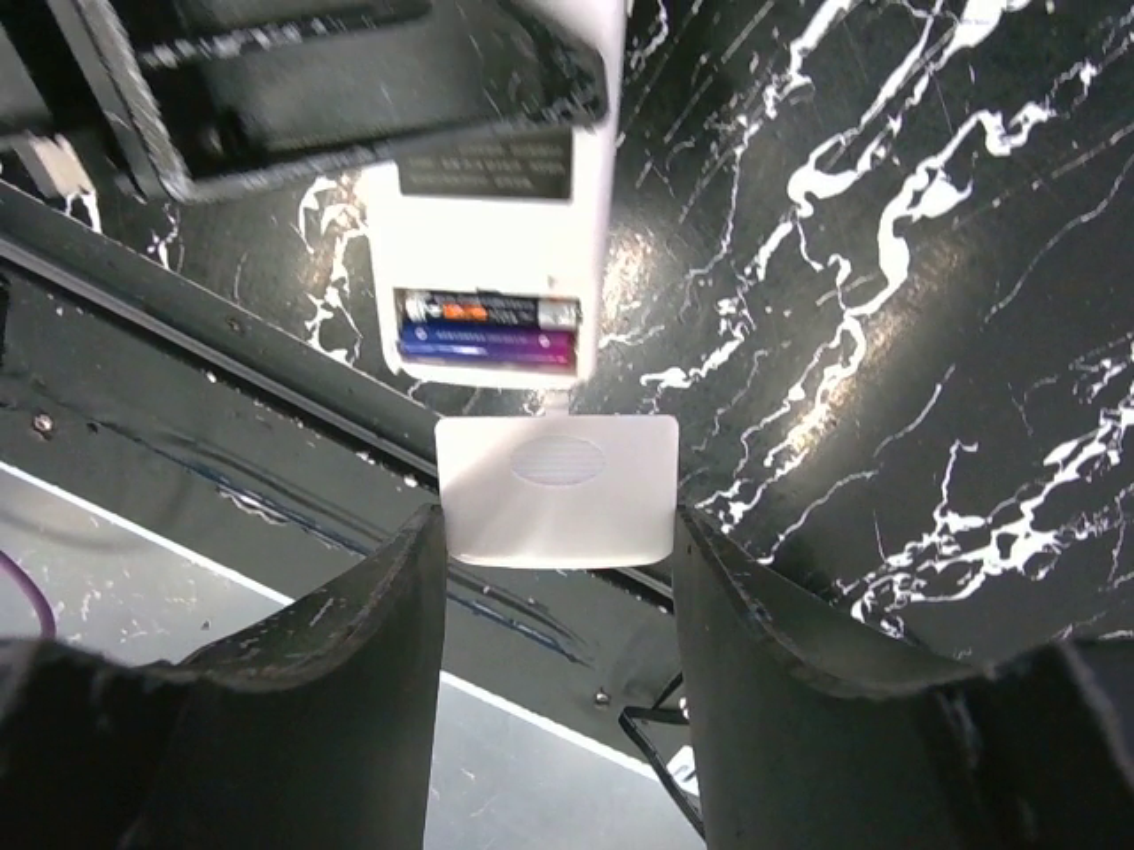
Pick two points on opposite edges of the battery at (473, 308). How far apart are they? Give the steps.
Physical size ≈ 4.1 cm
Edges: (402, 305), (579, 314)
Size in the image = √((579 − 402)² + (314 − 305)²) = 177 px
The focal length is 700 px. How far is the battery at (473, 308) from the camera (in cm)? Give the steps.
Distance from the camera = focal length × physical size ÷ size in the image = 700 × 4.1 ÷ 177 = 16.2 cm
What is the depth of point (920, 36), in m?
0.249
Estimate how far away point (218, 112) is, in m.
0.128
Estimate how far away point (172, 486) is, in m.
0.388
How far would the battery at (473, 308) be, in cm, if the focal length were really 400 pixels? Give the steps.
Distance from the camera = focal length × physical size ÷ size in the image = 400 × 4.1 ÷ 177 = 9.3 cm
